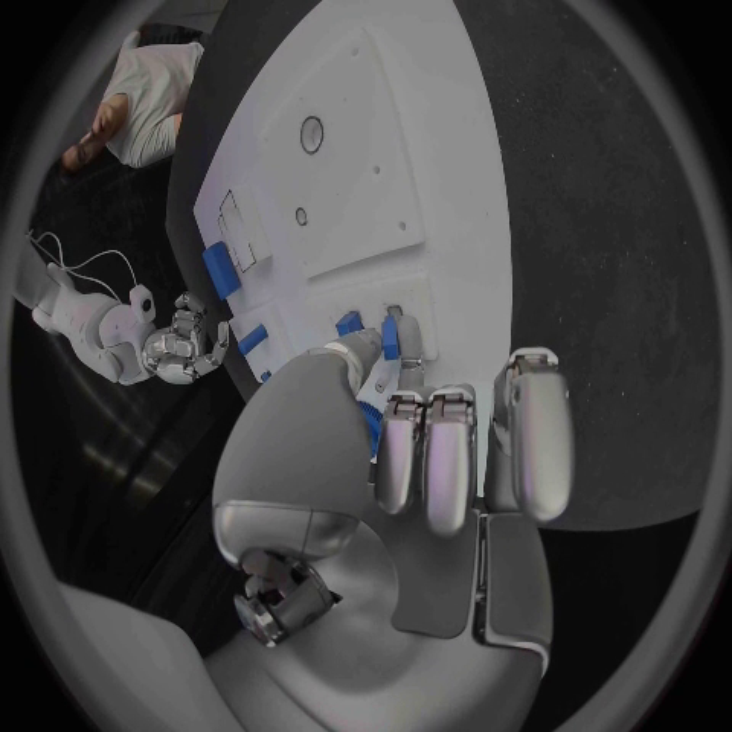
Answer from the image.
closer to viewer pixel (293, 148) vs pixel (531, 235) = pixel (531, 235)
depth reading for pixel (195, 508) = 74 centimeters
pixel (392, 301) z-depth = 14 centimeters
Distance (pixel (293, 148), pixel (195, 508)) = 125 centimeters
pixel (299, 203) distance to camera = 13 centimeters
